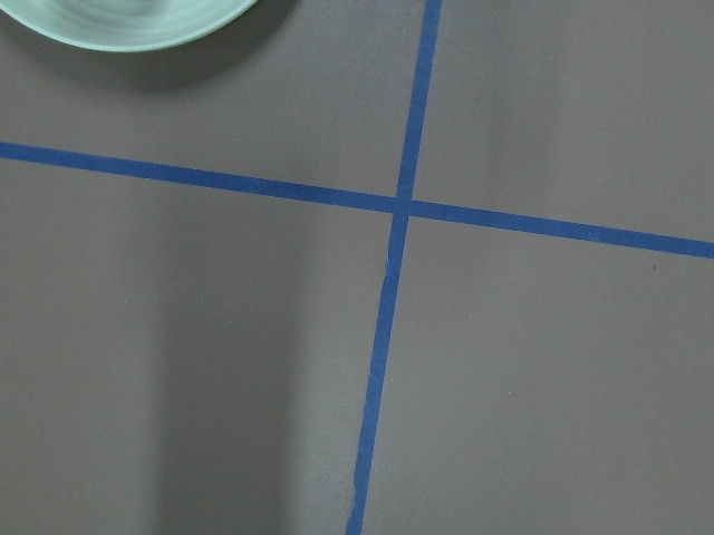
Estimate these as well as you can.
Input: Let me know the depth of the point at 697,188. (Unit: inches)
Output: 12.8 inches.
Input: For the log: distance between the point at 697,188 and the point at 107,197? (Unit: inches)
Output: 14.8 inches.
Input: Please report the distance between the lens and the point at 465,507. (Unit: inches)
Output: 13.3 inches.
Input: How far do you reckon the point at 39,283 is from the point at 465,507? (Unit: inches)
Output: 12.3 inches.
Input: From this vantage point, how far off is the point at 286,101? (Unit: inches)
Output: 12.8 inches.
